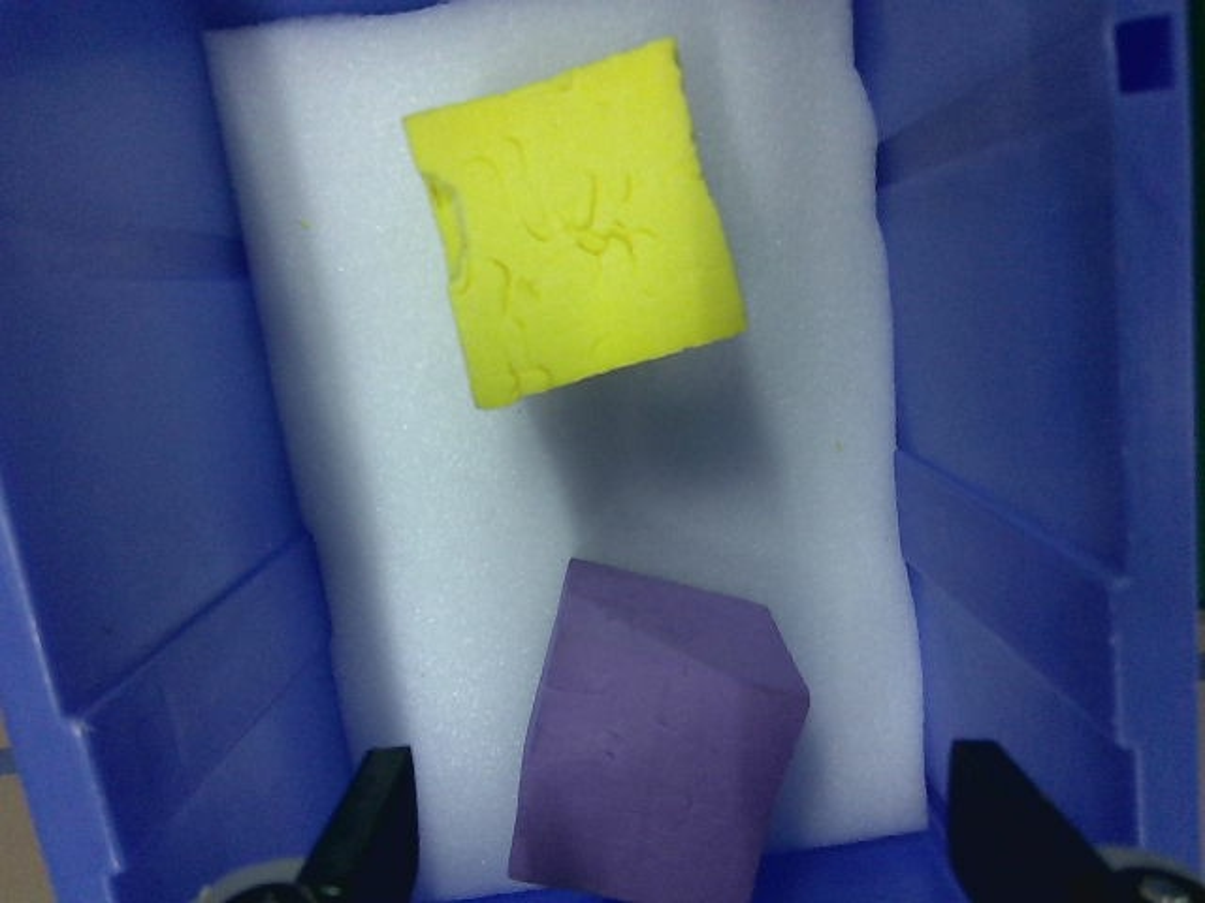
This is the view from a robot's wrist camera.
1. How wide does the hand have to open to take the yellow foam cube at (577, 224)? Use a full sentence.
The width of the yellow foam cube at (577, 224) is 54mm.
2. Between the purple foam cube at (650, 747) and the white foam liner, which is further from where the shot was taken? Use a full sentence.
Of the white foam liner and the purple foam cube at (650, 747), the one sitting further away is the white foam liner.
